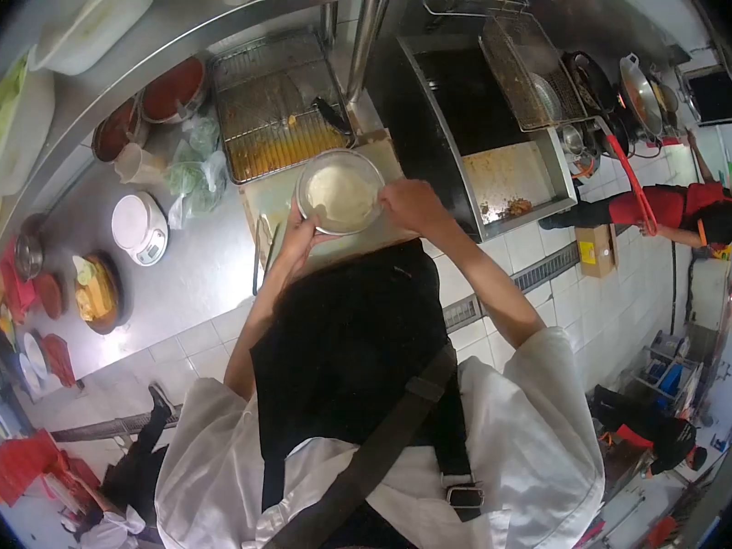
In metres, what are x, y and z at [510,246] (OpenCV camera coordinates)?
(0.901, -0.172, 1.591)

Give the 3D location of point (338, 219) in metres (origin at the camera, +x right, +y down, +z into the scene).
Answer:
(-0.058, -0.118, 0.595)

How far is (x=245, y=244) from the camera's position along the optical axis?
601mm

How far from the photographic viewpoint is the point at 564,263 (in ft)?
5.464

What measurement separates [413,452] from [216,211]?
624 millimetres

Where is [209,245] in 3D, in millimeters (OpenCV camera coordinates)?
(-373, -70, 595)

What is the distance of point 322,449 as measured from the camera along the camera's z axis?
191mm

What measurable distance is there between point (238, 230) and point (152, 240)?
0.785 ft

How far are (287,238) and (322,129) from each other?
29.0 cm

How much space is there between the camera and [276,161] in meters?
0.583

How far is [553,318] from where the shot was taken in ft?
5.447

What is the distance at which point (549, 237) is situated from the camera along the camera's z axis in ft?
5.238

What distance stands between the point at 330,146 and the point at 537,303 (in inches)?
68.41

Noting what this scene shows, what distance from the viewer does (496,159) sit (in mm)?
715

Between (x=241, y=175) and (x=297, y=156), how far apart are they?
0.446 feet

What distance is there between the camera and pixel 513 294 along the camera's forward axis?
1.307 feet

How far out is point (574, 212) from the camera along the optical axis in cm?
156.7
